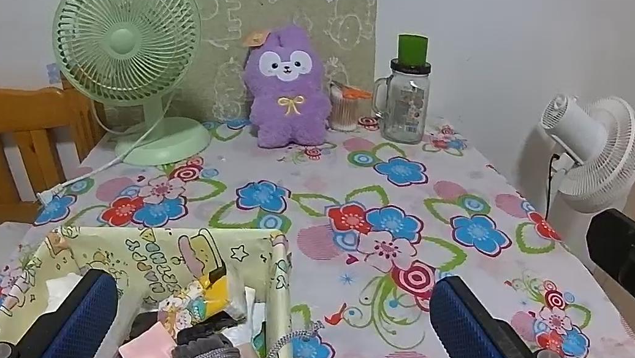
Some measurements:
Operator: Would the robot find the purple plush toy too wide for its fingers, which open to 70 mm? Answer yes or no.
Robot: yes
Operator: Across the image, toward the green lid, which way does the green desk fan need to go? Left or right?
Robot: right
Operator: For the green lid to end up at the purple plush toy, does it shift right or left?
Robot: left
